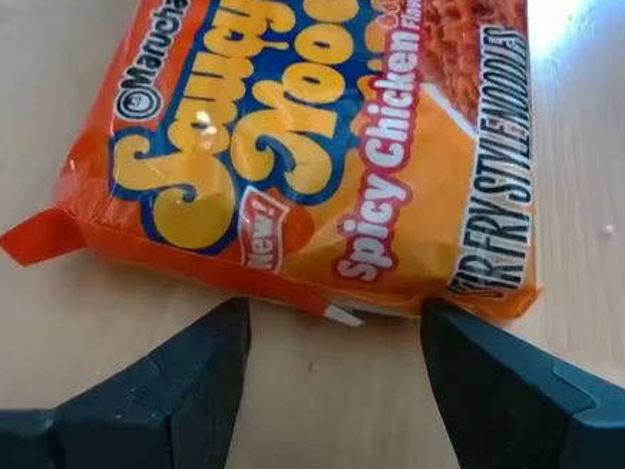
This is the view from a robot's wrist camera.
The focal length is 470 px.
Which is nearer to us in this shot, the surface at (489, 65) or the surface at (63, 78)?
surface at (489, 65)

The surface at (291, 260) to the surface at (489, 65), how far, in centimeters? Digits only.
7.2

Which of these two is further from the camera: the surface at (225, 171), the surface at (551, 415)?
surface at (225, 171)

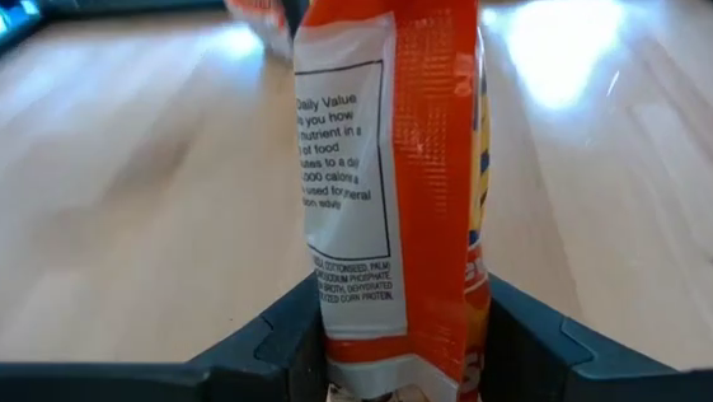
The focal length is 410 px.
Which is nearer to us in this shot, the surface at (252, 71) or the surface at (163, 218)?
surface at (163, 218)

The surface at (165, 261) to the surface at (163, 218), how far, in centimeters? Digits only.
3.7

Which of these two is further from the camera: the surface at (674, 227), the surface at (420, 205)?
surface at (674, 227)

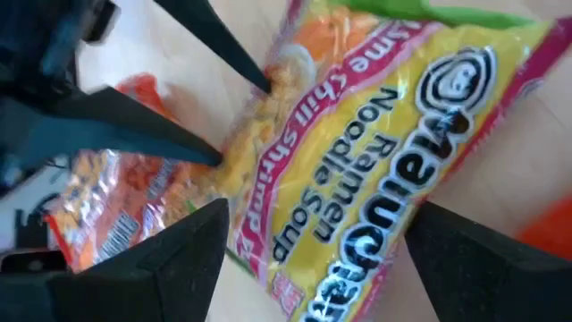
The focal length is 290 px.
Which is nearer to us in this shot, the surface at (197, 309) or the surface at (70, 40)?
surface at (197, 309)

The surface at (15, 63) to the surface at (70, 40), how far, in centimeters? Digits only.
2.0

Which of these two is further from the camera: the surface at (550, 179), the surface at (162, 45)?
surface at (162, 45)

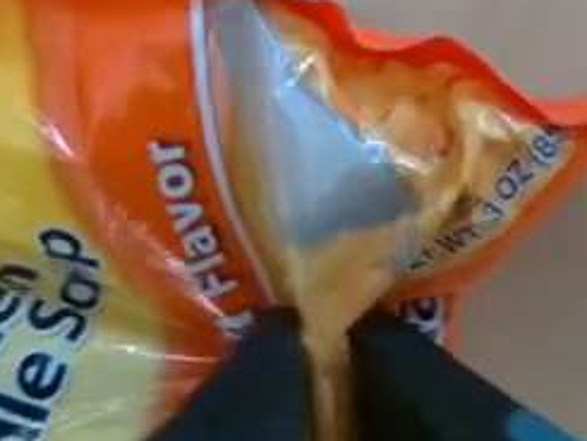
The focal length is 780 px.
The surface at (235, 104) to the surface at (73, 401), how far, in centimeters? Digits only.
4.6

